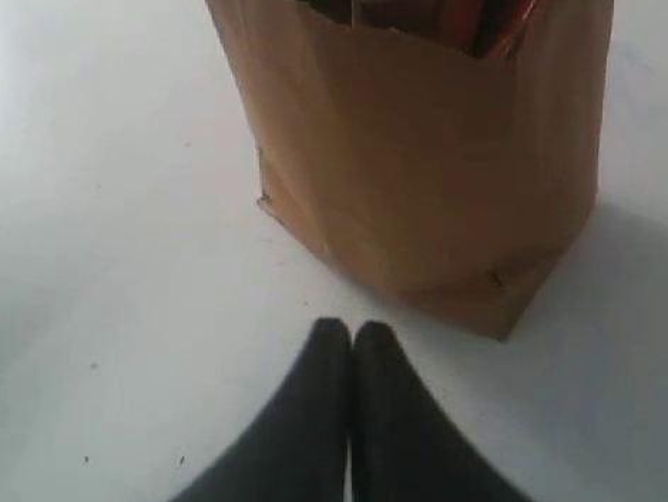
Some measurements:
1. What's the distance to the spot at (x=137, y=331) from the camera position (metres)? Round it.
0.47 metres.
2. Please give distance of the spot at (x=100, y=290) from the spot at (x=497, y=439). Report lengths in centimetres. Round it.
28 centimetres.
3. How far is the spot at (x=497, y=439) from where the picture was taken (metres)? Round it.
0.41 metres.
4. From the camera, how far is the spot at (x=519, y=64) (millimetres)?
260 millimetres.
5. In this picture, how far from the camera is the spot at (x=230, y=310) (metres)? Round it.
0.47 metres.
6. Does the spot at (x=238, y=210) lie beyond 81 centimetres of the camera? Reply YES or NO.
NO.
